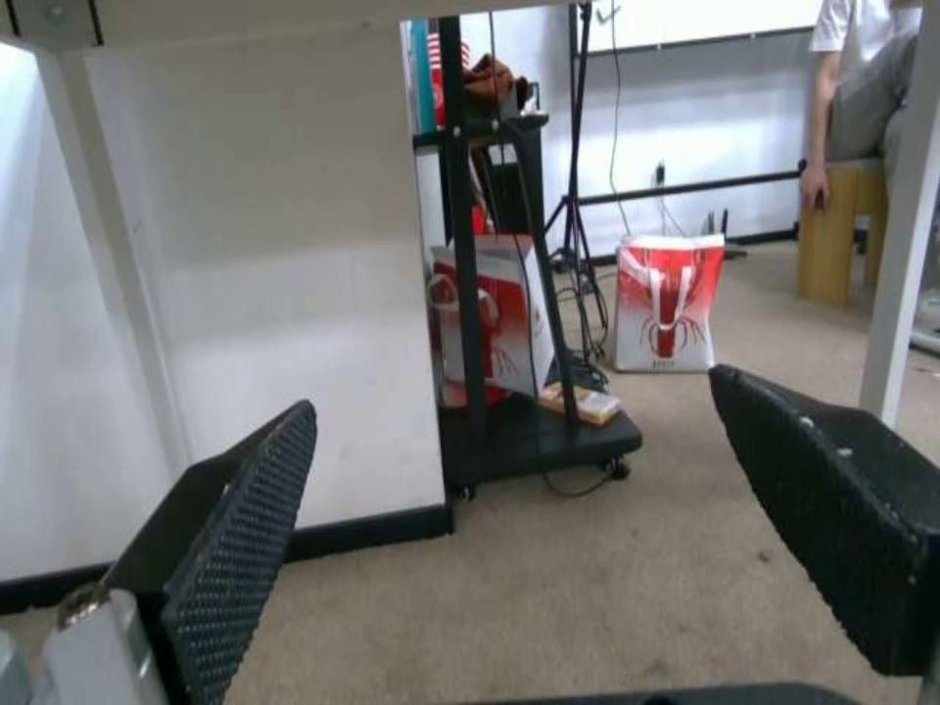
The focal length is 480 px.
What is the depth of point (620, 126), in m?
2.857
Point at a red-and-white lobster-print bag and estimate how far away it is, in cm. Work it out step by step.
Location: (667, 275)
Endpoints: (617, 300), (711, 304)
Span in the image = √((711 - 617)² + (304 - 300)²) = 94 px
Real span ≈ 26.0 cm
Distance = focal length × real span / span in the image = 480 × 26.0 / 94 = 132.8 cm
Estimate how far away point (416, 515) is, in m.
0.907
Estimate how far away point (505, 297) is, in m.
1.009
